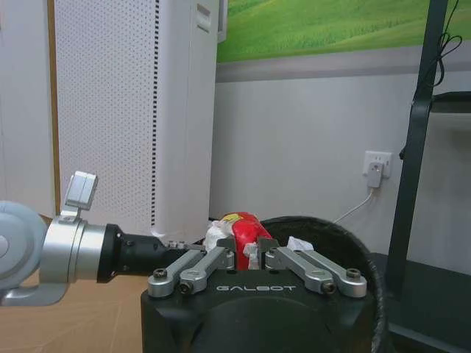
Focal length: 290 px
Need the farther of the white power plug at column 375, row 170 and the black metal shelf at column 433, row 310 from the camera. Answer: white power plug
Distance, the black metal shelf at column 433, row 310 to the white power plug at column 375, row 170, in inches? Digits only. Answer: 17.6
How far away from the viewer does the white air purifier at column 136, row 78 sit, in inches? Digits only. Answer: 34.4
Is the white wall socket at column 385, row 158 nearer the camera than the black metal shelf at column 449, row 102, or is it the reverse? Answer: black metal shelf
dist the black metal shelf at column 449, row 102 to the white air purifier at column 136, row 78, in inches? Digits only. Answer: 32.8
